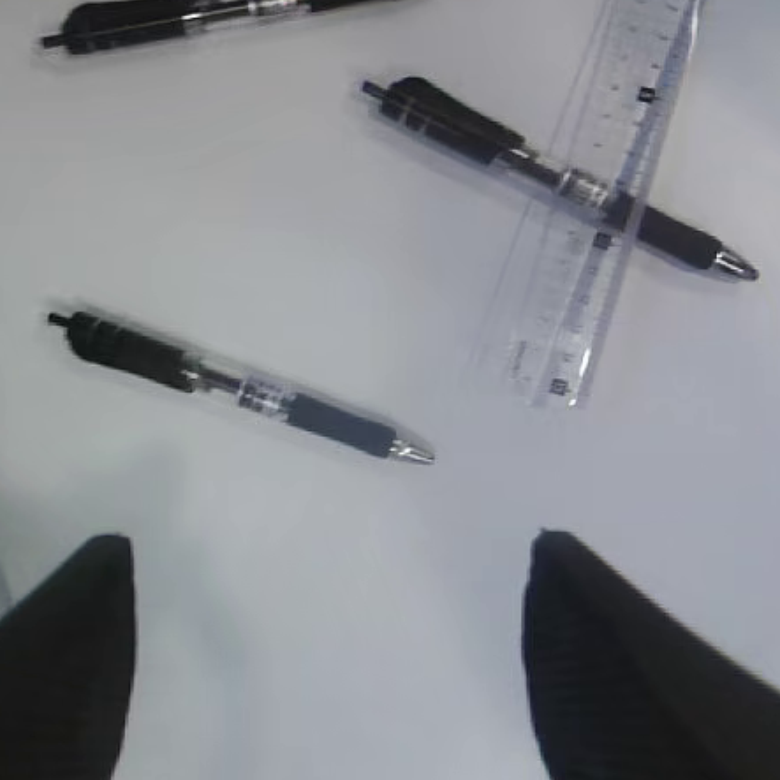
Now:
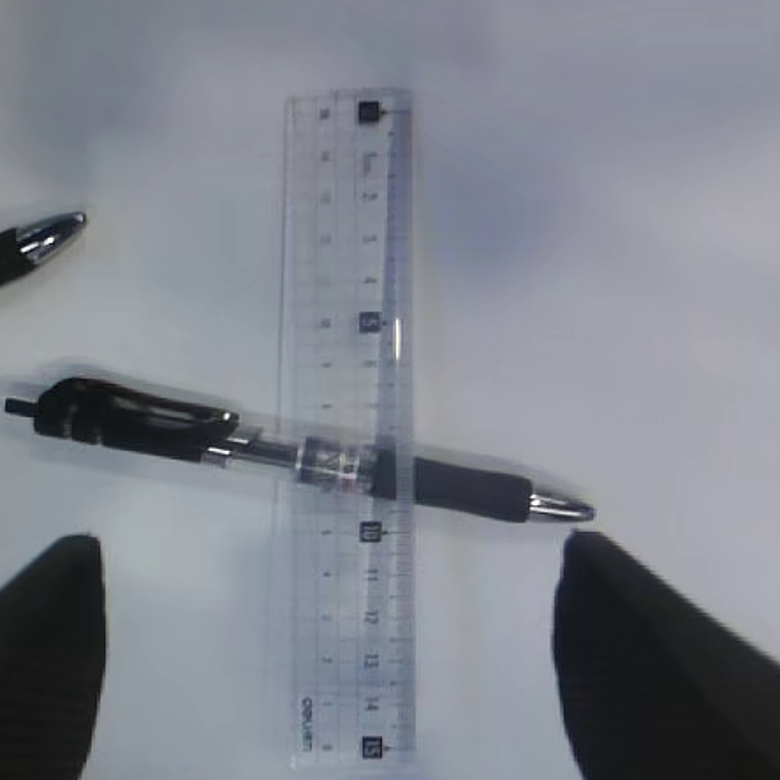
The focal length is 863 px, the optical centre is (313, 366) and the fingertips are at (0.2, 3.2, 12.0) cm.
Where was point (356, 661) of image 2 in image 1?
[566, 325]
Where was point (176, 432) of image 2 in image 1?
[483, 135]
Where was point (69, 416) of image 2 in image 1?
[407, 105]
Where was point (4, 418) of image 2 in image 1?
[359, 95]
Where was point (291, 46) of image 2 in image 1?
out of view
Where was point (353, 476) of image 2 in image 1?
[599, 201]
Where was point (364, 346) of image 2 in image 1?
[637, 110]
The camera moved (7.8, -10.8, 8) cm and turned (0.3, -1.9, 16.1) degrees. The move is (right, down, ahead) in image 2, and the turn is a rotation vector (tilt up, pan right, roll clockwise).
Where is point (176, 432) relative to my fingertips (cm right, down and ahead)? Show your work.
In image 1: (483, 135)
Lens distortion: small
Corrected for the turn = (483, 135) rotated by (-0.3, 1.9, -16.1) degrees = (442, 96)
Disparity in y = 96 - 432 = -336 px
Pixels from centre = 96 - 366 = -270 px
Depth = (focal length * move down - pixels from centre * move ahead) / disparity = (863 * (-10.8) - (-270) * 8) / (-336) = (-9320.4 - (-2160)) / (-336) = -7160.4 / (-336) = 21.3 cm
Right of the camera = (x - centre x) * depth / focal length = (176 - 313) * 21.3 / 863 = -3.4 cm
Down from the camera = (y - centre y) * depth / focal length = (432 - 366) * 21.3 / 863 = 1.6 cm
Offset = (right, down, depth) - fingertips = (-3.4, 1.6, 21.3) - (0.2, 3.2, 12.0) = (-3.6, -1.6, 9.3) cm
Between the fingers? no
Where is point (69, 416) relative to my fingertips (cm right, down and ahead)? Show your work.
In image 1: (407, 105)
Lens distortion: small
Corrected for the turn = (407, 105) rotated by (-0.3, 1.9, -16.1) degrees = (360, 89)
Disparity in y = 89 - 416 = -327 px
Pixels from centre = 89 - 366 = -277 px
Depth = (focal length * move down - pixels from centre * move ahead) / disparity = (863 * (-10.8) - (-277) * 8) / (-327) = (-9320.4 - (-2216)) / (-327) = -7104.4 / (-327) = 21.7 cm
Right of the camera = (x - centre x) * depth / focal length = (69 - 313) * 21.7 / 863 = -6.1 cm
Down from the camera = (y - centre y) * depth / focal length = (416 - 366) * 21.7 / 863 = 1.3 cm
Offset = (right, down, depth) - fingertips = (-6.1, 1.3, 21.7) - (0.2, 3.2, 12.0) = (-6.3, -1.9, 9.7) cm
Between the fingers? no
